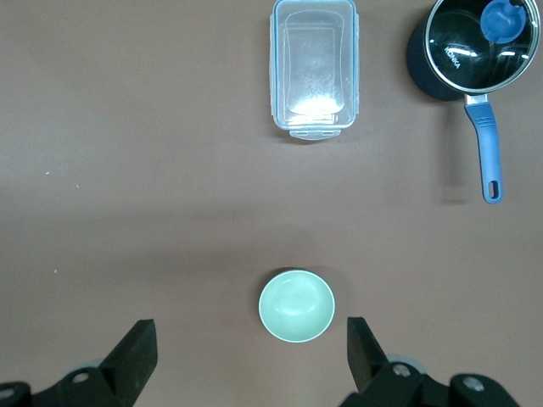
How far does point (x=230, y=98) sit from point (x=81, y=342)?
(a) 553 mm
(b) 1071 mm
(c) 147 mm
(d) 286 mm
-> a
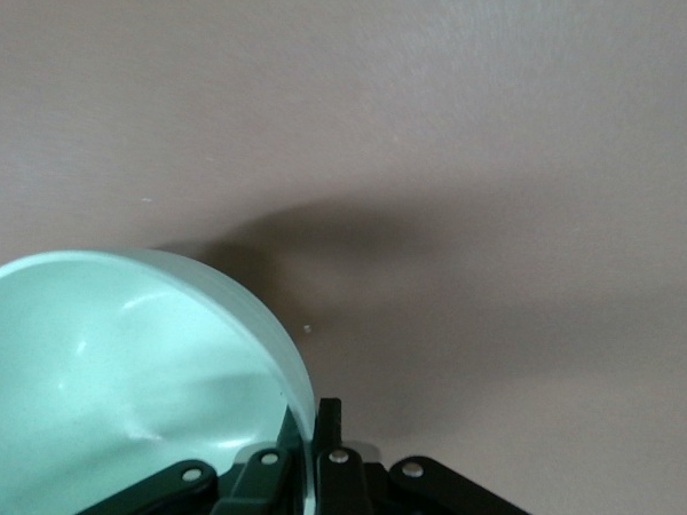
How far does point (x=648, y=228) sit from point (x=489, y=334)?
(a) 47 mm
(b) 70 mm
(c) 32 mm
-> b
